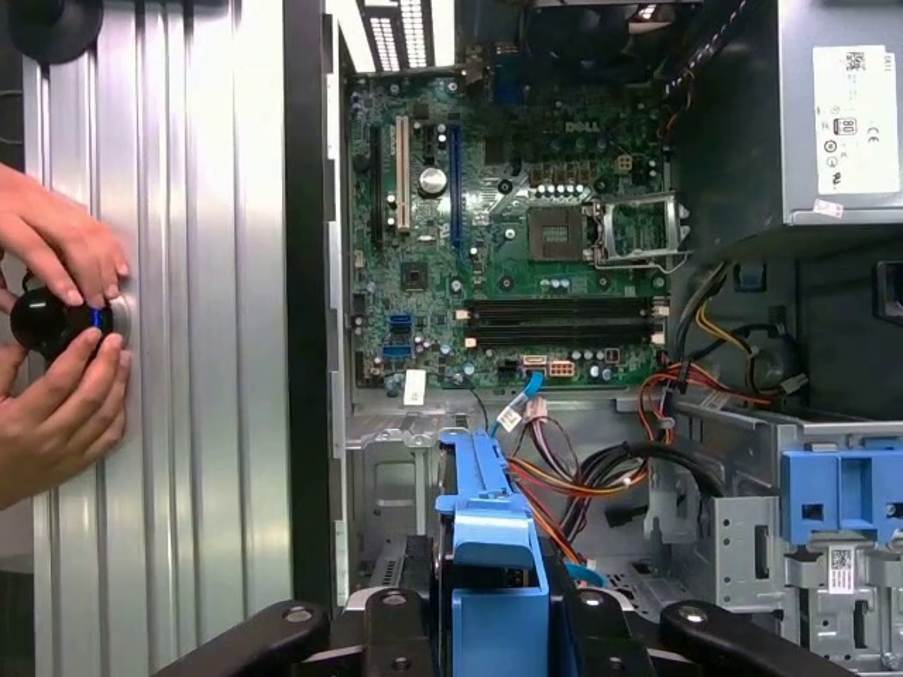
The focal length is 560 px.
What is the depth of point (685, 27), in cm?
32.6
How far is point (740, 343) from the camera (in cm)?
38.0
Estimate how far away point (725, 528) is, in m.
0.287
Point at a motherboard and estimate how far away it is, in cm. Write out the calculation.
Position in the image: (515, 224)
Edge pixels: (513, 102), (513, 382)
Size in pixels = 382 - 102 = 280 px
Actual size ~ 21.8 cm
Depth = focal length * actual size / size in pixels = 560 * 21.8 / 280 = 43.6 cm
